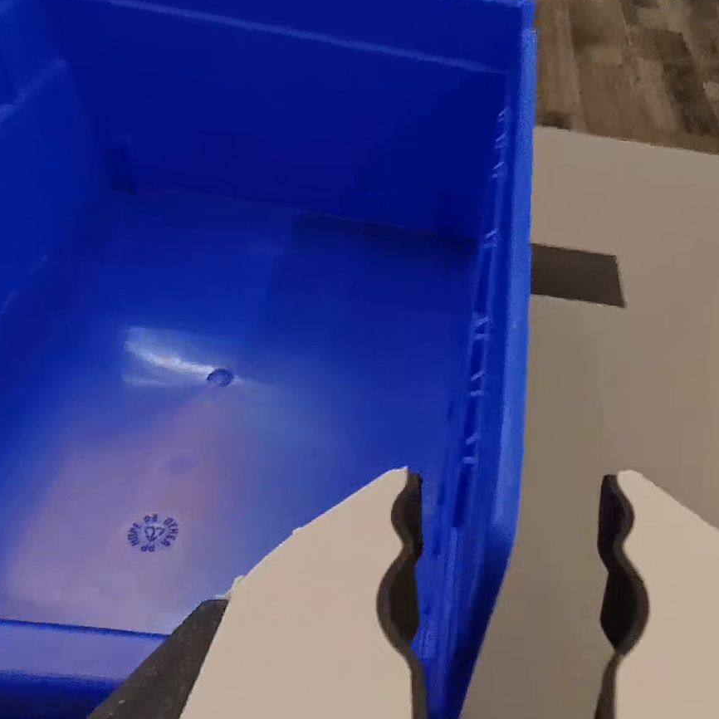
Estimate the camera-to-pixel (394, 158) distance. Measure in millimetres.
364

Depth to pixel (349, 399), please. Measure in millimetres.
283

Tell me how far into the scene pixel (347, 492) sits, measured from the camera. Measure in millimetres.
244

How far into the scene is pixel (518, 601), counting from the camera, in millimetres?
207

